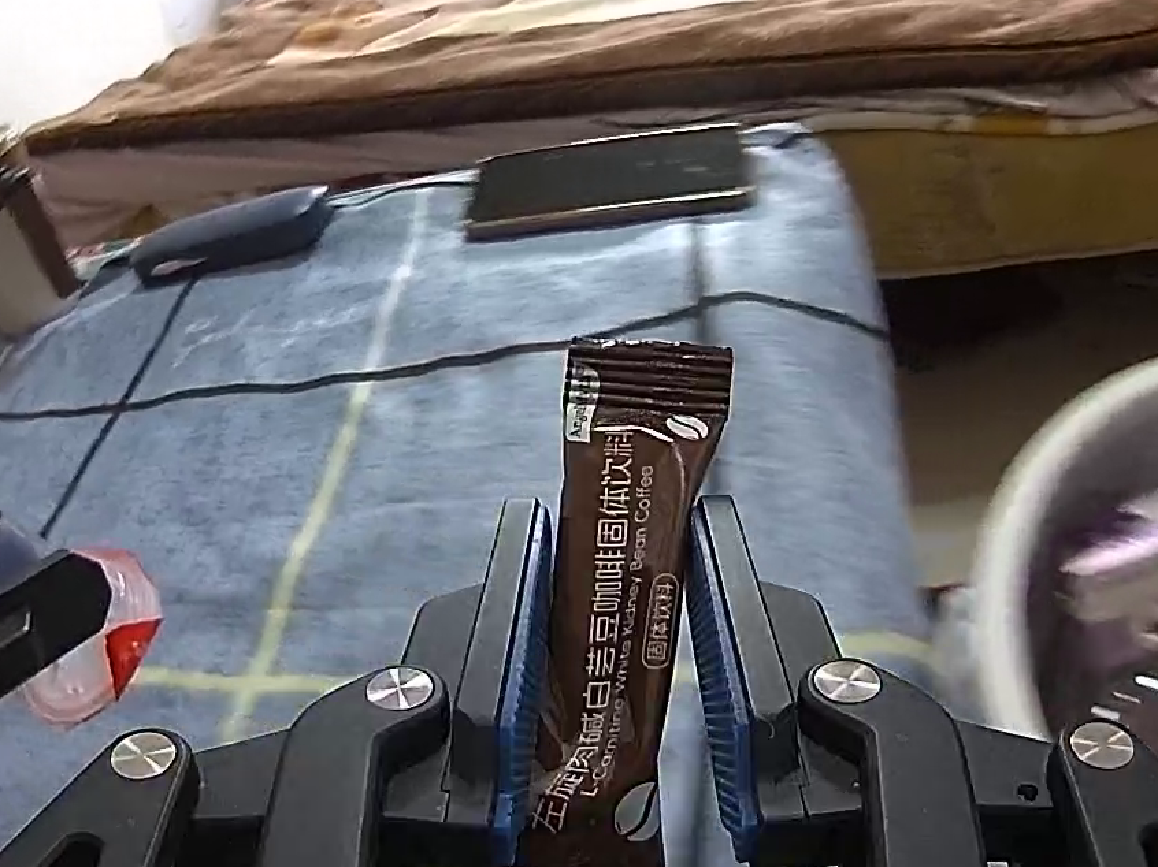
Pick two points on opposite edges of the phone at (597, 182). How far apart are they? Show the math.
Real size ≈ 15.4 cm
Edge pixels: (471, 198), (746, 164)
Apparent size = √((746 - 471)² + (198 - 164)²) = 277 px
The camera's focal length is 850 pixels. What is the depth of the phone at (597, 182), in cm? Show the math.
Depth = focal length · real size / apparent size = 850 · 15.4 / 277 = 47.3 cm
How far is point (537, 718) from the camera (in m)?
0.100
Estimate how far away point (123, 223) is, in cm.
84.5
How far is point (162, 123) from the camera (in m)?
0.789
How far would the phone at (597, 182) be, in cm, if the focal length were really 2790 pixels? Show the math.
Depth = focal length · real size / apparent size = 2790 · 15.4 / 277 = 155.1 cm
